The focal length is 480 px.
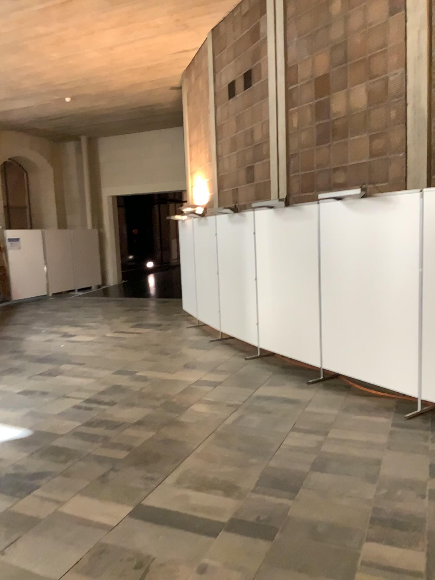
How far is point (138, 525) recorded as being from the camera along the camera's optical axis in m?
2.80

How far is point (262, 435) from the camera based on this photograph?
3.91 meters

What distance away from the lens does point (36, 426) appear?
13.9 ft

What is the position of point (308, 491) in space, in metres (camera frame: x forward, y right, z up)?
(3.06, 0.58, -1.32)

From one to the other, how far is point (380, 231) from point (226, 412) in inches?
86.3

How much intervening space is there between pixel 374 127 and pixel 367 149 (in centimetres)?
22

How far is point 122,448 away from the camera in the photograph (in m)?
3.76

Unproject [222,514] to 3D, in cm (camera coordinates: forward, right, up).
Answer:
(287, 3, -137)

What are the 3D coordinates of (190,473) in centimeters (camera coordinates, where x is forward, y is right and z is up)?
(335, -18, -132)

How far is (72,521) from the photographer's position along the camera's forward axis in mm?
2857

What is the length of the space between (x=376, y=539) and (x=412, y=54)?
12.8 ft

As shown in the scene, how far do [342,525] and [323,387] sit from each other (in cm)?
234

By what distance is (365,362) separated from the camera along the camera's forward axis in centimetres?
482

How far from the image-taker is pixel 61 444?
387cm

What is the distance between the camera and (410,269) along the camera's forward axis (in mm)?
4199

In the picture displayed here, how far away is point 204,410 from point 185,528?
1.74 m

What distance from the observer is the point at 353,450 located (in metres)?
3.57
